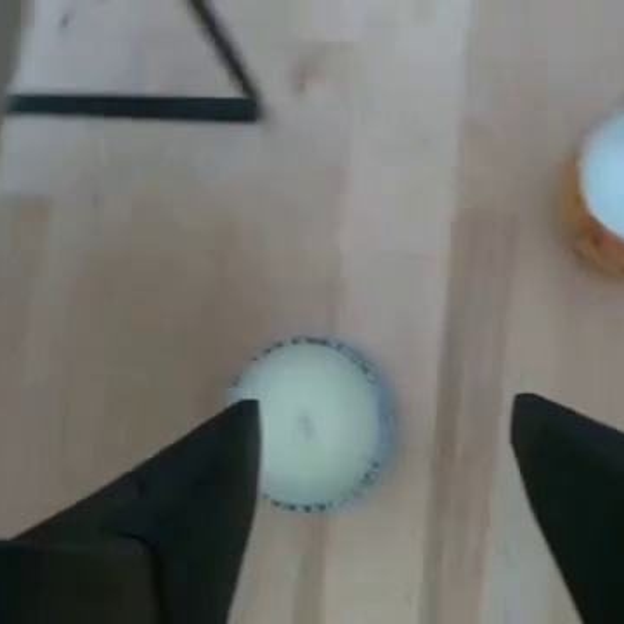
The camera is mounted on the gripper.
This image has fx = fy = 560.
**Question:** How far forward must the end effector still travel before its fingertips draw level with the small round candle at (309, 425)? Report lengths in m.
**Answer:** About 0.075 metres

**Question:** How should I move — left/right, up/down — so the gripper aims at the small round candle at (309, 425)? Report lengths in m.
**Answer:** Left: 0.018 metres / down: 0.047 metres

